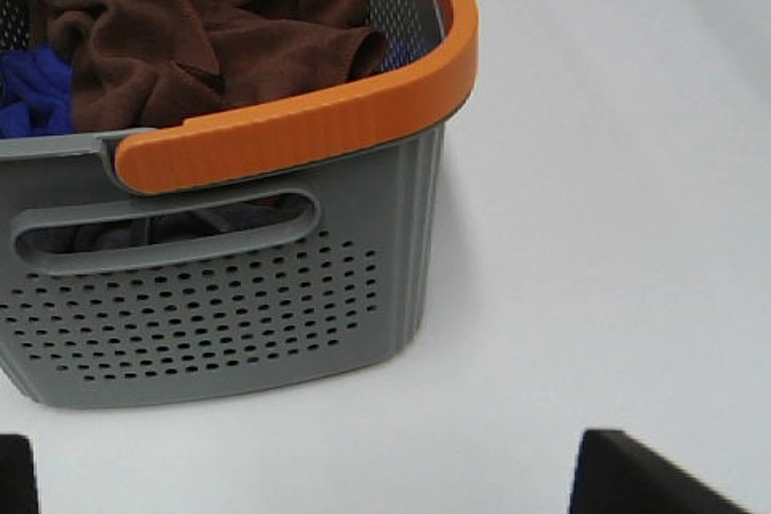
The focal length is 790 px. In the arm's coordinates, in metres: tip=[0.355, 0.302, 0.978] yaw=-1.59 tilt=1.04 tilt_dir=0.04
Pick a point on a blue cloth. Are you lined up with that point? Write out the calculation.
Blue cloth: pixel (27, 88)
Spot straight below the gripper: below the image
Gap right in the image ~ -0.181 m
Gap up in the image ~ 0.339 m
Image right, in the arm's axes = (cos(yaw), sin(yaw)) = (cos(-1.59), sin(-1.59)) = (-0.019, -1.000)
Image up, in the arm's axes = (-sin(yaw), cos(yaw)) = (1.000, -0.019)
Move = gap right * image right + gap up * image up = -0.181 * (-0.019, -1.000) + 0.339 * (1.000, -0.019) = (0.342, 0.175) m
Target = tip + move = (0.355, 0.302) + (0.342, 0.175) = (0.697, 0.477) m
Length of the move = sqrt(0.342**2 + 0.175**2) = 0.384 m
Lined up (within 0.02 m)? 0.384 >= 0.02, so no
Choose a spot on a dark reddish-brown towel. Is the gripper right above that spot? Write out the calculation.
Dark reddish-brown towel: pixel (213, 31)
Spot straight below the gripper: below the image
Gap right in the image ~ -0.068 m
Gap up in the image ~ 0.365 m
Image right, in the arm's axes = (cos(yaw), sin(yaw)) = (cos(-1.59), sin(-1.59)) = (-0.019, -1.000)
Image up, in the arm's axes = (-sin(yaw), cos(yaw)) = (1.000, -0.019)
Move = gap right * image right + gap up * image up = -0.068 * (-0.019, -1.000) + 0.365 * (1.000, -0.019) = (0.366, 0.061) m
Target = tip + move = (0.355, 0.302) + (0.366, 0.061) = (0.721, 0.363) m
Length of the move = sqrt(0.366**2 + 0.061**2) = 0.371 m
Lined up (within 0.02 m)? 0.371 >= 0.02, so no
